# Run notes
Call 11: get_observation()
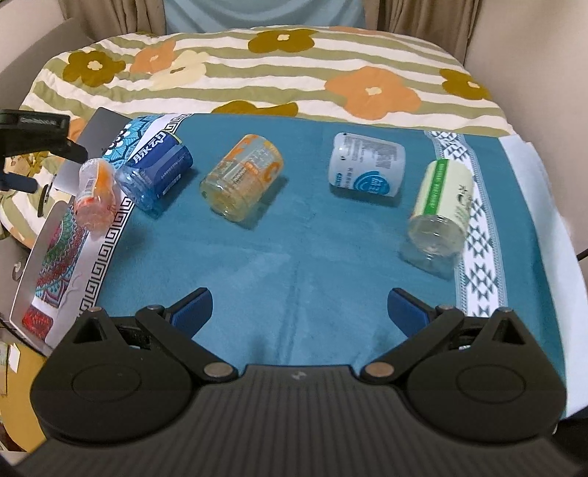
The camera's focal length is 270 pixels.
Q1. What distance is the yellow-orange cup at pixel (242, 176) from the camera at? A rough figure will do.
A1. ~0.26 m

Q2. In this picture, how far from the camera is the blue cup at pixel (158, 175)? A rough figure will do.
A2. ~0.28 m

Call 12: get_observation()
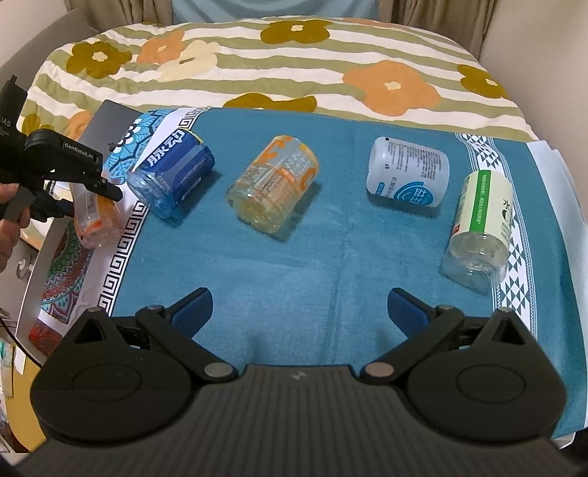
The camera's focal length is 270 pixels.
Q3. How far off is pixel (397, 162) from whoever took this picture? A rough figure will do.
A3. ~0.24 m

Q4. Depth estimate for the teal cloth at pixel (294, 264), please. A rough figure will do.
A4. ~0.25 m

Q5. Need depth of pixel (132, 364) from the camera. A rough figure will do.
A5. ~0.05 m

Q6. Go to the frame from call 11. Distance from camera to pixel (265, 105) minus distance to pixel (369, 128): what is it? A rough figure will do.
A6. ~0.32 m

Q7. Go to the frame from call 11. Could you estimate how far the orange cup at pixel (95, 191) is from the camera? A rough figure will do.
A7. ~0.26 m

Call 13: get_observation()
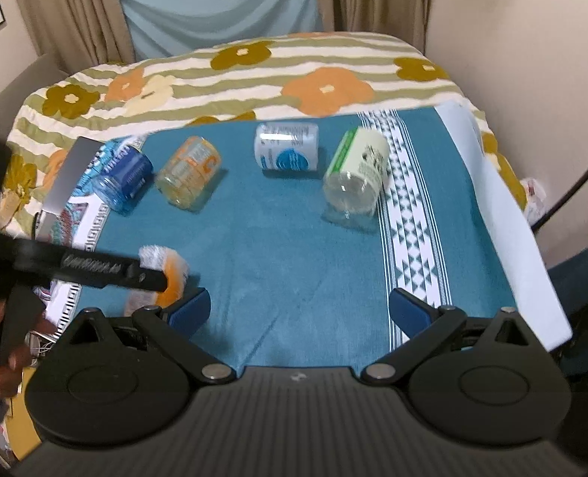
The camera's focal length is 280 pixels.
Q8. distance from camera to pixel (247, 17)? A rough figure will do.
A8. ~1.16 m

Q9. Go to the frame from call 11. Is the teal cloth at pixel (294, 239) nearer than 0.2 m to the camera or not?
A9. Nope

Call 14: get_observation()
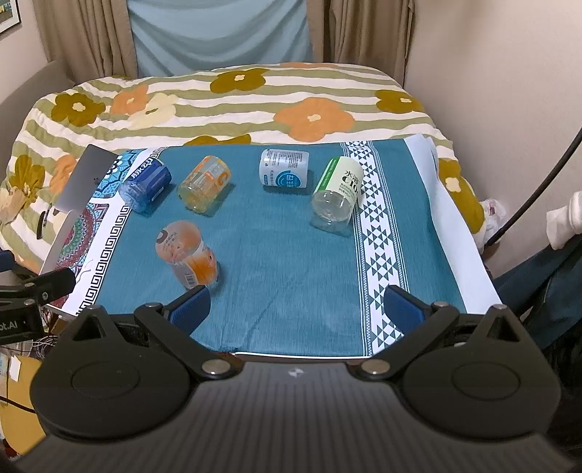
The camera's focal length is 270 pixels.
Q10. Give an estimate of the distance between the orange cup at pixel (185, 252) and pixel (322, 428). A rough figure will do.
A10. ~0.28 m

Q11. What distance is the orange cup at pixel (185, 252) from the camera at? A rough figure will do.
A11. ~0.28 m

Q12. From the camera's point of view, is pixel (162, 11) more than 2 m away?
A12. Nope

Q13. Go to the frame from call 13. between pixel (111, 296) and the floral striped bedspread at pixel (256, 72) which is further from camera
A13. The floral striped bedspread at pixel (256, 72)

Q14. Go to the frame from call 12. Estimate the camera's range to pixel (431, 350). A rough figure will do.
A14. ~0.06 m

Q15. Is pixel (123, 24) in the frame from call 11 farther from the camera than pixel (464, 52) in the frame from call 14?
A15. Yep

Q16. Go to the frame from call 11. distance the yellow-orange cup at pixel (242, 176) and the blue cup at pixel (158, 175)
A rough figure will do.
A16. ~0.11 m

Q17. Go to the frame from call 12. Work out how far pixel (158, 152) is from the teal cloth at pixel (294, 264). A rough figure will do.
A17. ~0.18 m

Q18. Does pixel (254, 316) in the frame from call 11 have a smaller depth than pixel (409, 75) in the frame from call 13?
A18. Yep

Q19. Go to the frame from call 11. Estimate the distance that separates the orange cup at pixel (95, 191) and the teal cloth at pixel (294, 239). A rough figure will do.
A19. ~0.25 m

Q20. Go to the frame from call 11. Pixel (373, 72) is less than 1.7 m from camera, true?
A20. Yep

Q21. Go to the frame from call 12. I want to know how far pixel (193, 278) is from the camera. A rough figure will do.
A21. ~0.25 m

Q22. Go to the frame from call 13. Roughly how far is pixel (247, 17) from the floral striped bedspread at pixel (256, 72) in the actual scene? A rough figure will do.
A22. ~0.70 m

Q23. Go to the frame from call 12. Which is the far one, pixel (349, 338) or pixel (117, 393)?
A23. Pixel (349, 338)

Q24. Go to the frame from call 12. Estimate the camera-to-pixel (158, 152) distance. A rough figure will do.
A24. ~0.25 m

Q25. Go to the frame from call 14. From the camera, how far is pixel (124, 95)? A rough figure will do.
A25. ~1.11 m

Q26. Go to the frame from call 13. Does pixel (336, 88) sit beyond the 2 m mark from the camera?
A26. Nope

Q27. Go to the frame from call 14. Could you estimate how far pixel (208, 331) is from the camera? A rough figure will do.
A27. ~0.31 m

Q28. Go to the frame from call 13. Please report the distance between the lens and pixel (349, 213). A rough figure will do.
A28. ~0.30 m

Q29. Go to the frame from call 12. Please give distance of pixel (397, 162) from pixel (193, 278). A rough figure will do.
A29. ~0.22 m

